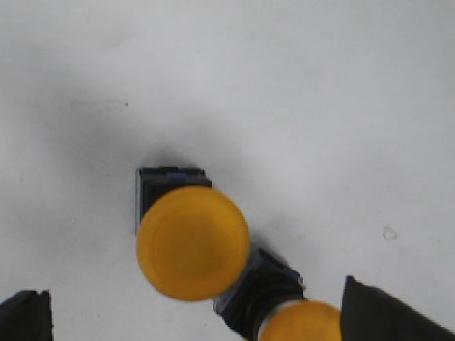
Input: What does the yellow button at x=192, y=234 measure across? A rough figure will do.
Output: 0.04 metres.
